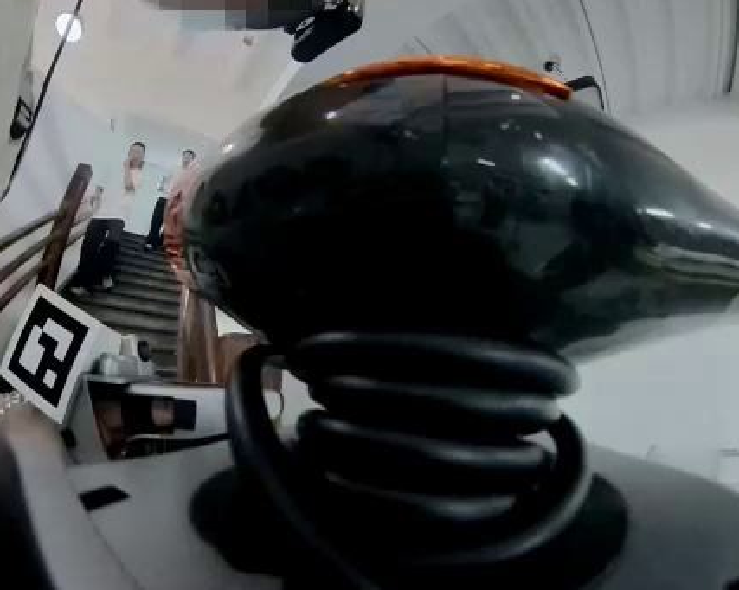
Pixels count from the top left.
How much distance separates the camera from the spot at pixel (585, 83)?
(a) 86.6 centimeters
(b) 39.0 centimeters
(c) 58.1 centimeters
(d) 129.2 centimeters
c
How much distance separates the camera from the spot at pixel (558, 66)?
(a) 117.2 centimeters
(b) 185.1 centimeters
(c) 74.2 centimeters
c
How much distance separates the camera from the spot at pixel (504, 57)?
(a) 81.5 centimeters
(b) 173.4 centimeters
a
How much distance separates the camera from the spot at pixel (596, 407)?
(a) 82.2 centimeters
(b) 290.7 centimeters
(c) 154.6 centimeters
a
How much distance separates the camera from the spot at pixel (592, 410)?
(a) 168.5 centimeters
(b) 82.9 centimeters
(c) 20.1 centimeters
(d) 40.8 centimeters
b
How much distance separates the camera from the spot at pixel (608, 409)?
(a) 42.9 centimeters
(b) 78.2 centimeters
b
